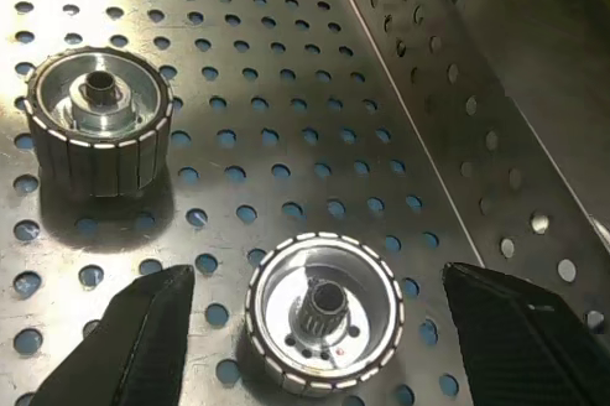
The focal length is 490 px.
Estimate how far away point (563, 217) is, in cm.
13.8
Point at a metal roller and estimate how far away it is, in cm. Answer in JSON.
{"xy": [98, 104], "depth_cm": 12.3}
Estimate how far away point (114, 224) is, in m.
0.136
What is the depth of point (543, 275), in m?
0.141
